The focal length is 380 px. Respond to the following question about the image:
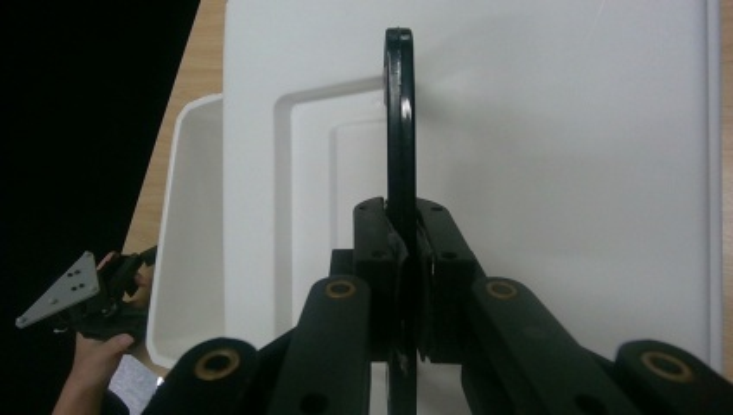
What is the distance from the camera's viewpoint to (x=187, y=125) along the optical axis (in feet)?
1.273

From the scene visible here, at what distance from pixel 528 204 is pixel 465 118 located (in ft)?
0.148

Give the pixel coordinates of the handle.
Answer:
(400, 104)

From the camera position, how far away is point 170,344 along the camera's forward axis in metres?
0.357

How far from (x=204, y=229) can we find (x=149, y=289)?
195mm

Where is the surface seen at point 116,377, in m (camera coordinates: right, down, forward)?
(-0.356, 0.244, 0.533)

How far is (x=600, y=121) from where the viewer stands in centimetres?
13.4

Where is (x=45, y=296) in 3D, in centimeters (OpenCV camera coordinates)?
(-33.5, 9.4, 39.0)

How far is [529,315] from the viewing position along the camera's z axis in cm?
6.4

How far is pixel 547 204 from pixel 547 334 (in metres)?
0.097

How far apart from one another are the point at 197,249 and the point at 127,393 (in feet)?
0.960

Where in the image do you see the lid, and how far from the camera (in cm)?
[562,128], 14.2 cm

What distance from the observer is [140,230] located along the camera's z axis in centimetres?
57.8

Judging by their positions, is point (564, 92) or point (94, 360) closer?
point (564, 92)

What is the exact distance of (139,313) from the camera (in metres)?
0.443

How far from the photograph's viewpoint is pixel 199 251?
39.7cm

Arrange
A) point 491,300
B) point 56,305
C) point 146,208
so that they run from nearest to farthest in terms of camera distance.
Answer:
1. point 491,300
2. point 56,305
3. point 146,208

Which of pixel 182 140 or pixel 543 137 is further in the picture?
pixel 182 140

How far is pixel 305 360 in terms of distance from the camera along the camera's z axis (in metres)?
0.054
